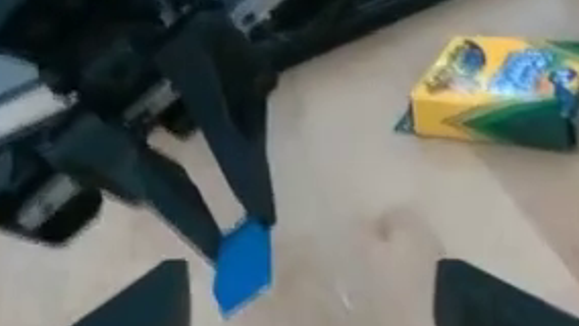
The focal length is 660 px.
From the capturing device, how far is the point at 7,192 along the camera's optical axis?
0.266 metres

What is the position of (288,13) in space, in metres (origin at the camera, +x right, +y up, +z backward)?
(-0.001, 0.066, -0.292)

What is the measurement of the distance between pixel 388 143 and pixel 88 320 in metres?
0.381

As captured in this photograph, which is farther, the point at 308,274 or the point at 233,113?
the point at 308,274

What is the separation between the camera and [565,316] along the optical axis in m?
0.084

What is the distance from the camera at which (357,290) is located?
36.2cm

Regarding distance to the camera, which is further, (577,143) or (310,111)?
(310,111)

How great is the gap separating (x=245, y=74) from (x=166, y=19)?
1.52 inches

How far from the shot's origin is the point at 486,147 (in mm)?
413

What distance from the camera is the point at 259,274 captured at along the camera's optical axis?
0.210 meters

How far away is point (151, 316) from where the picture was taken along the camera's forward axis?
8.2 centimetres

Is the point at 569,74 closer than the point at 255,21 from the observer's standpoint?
No

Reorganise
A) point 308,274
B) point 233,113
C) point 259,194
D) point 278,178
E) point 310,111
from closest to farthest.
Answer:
point 259,194, point 233,113, point 308,274, point 278,178, point 310,111

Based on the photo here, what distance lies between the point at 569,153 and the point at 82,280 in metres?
0.321

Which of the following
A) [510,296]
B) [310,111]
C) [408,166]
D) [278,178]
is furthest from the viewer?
[310,111]

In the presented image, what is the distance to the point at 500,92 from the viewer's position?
404mm

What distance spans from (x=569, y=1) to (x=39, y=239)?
0.414m

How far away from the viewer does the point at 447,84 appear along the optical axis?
42.9 centimetres

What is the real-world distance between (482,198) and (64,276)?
11.23 inches

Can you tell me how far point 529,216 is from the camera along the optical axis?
36.2 cm

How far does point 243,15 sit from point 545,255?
0.641ft

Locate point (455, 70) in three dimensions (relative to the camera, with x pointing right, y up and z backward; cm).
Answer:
(10.8, 6.0, -43.7)

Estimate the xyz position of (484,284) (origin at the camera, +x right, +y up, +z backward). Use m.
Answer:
(0.028, -0.017, -0.095)
